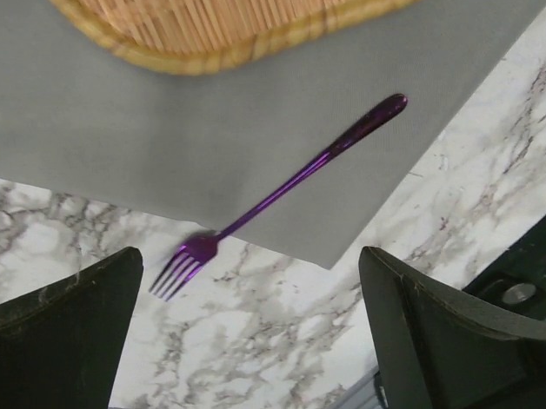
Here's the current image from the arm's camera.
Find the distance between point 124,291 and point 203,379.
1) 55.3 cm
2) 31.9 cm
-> 2)
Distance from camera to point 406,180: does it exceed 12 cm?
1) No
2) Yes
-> 2)
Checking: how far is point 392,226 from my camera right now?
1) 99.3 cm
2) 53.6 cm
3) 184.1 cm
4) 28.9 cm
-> 4)
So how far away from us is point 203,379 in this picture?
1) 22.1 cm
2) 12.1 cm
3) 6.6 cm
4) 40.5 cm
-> 4)
